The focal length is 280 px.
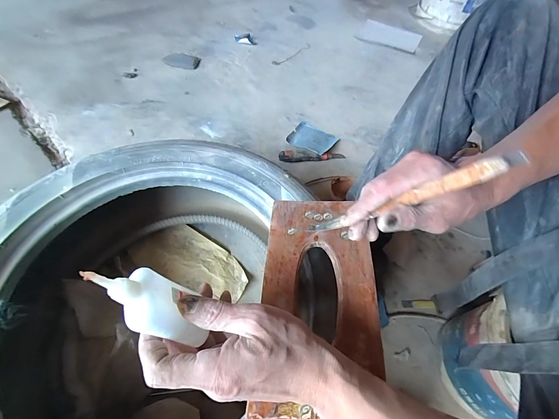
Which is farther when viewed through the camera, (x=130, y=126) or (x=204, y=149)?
(x=130, y=126)

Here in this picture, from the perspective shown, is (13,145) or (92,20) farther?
(92,20)

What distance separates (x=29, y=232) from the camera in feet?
1.390

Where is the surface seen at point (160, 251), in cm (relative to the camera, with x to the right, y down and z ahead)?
(-26.7, 9.5, 62.0)

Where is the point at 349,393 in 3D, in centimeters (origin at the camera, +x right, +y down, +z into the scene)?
(4.8, 12.7, 19.0)

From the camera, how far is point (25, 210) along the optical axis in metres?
0.431

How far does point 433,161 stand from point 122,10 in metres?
1.569

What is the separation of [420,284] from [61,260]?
78.8 cm

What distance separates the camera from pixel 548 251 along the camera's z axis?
1.010 ft

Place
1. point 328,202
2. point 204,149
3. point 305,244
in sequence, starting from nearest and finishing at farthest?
point 305,244 → point 328,202 → point 204,149

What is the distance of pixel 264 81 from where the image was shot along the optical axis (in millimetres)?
1015

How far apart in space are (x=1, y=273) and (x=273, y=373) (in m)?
0.435

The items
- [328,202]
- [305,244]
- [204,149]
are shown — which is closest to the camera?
[305,244]

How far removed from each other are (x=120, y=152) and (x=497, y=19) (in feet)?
1.968

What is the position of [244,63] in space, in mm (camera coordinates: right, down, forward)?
(-136, -576, 1084)

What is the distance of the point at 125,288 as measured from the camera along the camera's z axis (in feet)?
0.623

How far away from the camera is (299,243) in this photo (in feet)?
1.097

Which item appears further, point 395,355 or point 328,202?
point 395,355

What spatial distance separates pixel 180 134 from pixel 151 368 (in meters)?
0.764

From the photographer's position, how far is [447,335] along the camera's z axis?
513mm

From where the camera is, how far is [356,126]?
35.41 inches

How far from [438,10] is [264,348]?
1.690 m

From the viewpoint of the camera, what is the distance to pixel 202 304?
0.217 meters
